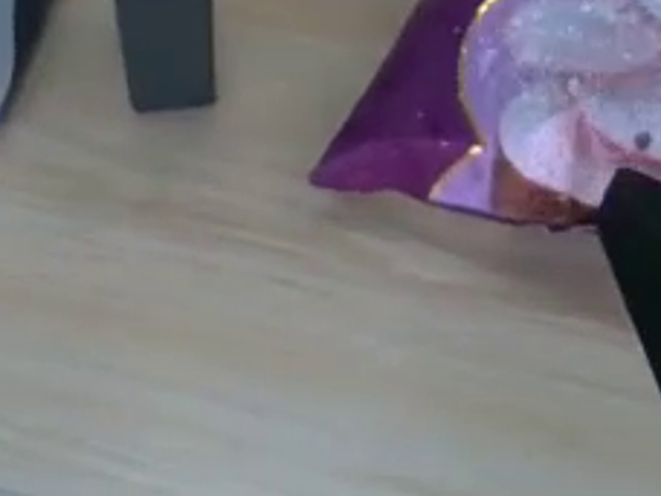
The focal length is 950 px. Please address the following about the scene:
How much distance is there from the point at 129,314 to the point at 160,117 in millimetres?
88

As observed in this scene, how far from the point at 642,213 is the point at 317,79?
273 mm

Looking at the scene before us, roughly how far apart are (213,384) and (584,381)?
11.7cm

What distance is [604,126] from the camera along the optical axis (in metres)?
0.308

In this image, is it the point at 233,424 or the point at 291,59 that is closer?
the point at 233,424

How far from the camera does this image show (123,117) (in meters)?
0.363

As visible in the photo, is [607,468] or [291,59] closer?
[607,468]

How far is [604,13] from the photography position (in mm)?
326

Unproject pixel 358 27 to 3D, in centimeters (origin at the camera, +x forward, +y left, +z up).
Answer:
(39.9, -1.0, 9.1)

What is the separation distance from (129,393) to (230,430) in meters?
0.035

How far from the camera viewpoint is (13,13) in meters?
0.350

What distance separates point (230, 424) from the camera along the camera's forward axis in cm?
29.7

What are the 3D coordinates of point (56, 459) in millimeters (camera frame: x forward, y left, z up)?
(286, 85, -66)

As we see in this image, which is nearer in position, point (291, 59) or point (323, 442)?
point (323, 442)

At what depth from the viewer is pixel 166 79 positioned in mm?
349

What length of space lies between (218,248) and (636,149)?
0.136m

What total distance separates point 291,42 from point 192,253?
0.363ft

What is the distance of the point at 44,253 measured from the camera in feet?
1.070

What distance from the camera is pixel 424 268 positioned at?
33.5 cm

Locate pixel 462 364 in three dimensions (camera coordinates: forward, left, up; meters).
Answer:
(0.317, -0.041, -0.037)

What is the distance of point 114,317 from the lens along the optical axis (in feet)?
1.032
